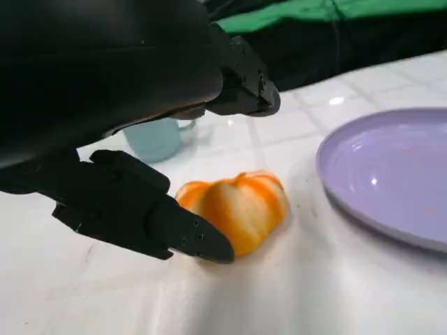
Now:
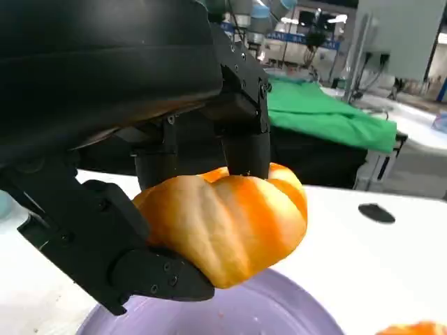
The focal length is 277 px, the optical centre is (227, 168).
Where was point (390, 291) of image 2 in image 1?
out of view
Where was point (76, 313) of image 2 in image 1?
[291, 181]
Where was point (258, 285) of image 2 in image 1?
[427, 125]
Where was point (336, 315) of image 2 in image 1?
out of view
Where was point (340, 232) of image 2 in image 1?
out of view
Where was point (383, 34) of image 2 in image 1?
out of view
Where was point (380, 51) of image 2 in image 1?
out of view
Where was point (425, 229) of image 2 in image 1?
out of view
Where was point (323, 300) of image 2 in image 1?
out of view
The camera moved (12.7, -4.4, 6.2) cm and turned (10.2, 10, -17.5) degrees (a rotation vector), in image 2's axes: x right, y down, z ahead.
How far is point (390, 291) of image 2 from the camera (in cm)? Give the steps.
Same point in image 1: out of view, so can't triangulate
Depth by eye ≈ 29.7 cm
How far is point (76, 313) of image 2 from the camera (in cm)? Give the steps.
Same point in image 1: (291, 181)
Lens distortion: small
With the camera's turn undone = (291, 181) rotated by (-10.2, -10, 17.5) degrees = (229, 241)
Disparity in x = 229 - 76 = 153 px
Pixels from centre = 229 - 227 = 2 px
Depth = (focal length × move right - pixels from centre × move ahead) / disparity = (277 × 12.7 - 2 × 6.2) / 153 = (3517.9 - 12.4) / 153 = 3505.5 / 153 = 22.9 cm
